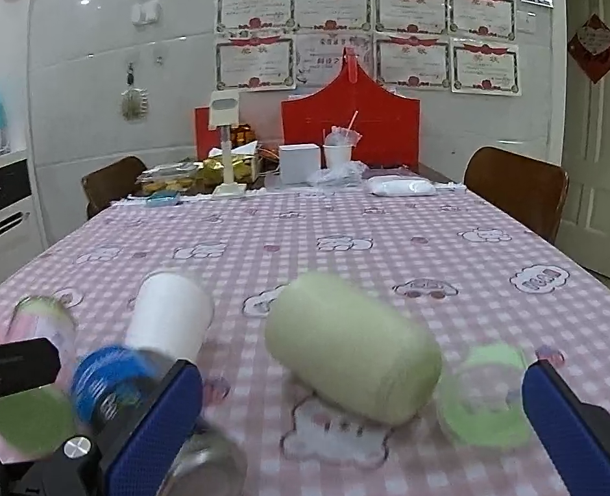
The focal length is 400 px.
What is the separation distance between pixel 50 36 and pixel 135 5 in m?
0.396

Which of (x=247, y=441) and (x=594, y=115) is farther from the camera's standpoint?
(x=594, y=115)

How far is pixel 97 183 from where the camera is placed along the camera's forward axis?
91.3cm

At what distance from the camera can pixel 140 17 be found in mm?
1182

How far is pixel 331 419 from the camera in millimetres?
253

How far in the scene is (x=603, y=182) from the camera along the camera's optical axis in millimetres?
1791

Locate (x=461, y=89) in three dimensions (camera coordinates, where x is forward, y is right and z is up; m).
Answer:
(1.271, 0.539, 0.568)

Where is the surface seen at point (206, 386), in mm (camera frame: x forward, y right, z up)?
(291, -78, -105)

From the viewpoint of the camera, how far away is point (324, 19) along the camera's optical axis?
1199 mm

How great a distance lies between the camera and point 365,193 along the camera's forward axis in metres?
0.835

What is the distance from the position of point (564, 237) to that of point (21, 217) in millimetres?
2848

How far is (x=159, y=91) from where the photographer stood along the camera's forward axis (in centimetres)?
128.0

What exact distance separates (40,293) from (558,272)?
67.3cm

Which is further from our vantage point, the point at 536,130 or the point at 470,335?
the point at 536,130

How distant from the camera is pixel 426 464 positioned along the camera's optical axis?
0.206 m

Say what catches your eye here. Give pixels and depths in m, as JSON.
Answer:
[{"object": "glossy wall tiles", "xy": [71, 23], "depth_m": 1.173}]

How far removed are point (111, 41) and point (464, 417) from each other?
1543 millimetres

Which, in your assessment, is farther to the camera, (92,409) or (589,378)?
(589,378)
